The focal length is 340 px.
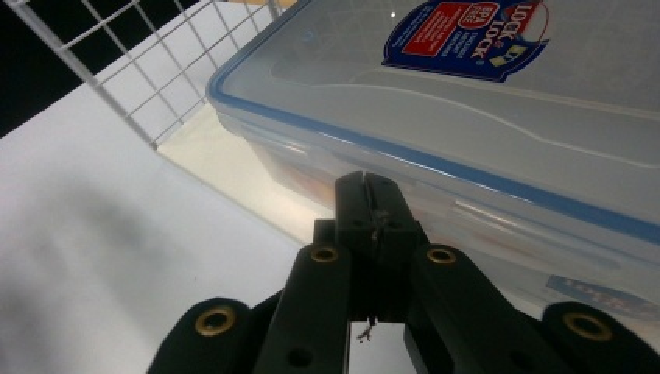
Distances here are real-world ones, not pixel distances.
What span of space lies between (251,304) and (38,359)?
0.124 metres

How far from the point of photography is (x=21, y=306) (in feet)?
0.689

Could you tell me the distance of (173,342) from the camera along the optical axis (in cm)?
5.4

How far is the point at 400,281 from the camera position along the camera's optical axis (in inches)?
3.18

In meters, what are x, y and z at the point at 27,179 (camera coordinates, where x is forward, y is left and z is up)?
(0.300, 0.270, 0.006)

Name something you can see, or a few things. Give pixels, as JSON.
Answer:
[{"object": "clear container", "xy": [467, 117]}]

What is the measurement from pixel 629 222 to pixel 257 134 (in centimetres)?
12.5

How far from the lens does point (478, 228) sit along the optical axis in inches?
3.66

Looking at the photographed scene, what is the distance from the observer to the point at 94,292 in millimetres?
203

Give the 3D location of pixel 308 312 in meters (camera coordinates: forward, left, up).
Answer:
(0.058, 0.003, -0.021)

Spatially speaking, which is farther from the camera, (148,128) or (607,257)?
(148,128)

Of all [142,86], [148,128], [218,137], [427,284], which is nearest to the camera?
[427,284]

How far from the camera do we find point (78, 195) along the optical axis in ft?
0.878

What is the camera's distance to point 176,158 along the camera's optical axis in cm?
24.3

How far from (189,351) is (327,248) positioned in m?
0.033

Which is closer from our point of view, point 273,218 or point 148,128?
point 273,218

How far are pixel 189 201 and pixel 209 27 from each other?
11.17 inches

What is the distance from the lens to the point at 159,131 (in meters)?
0.296
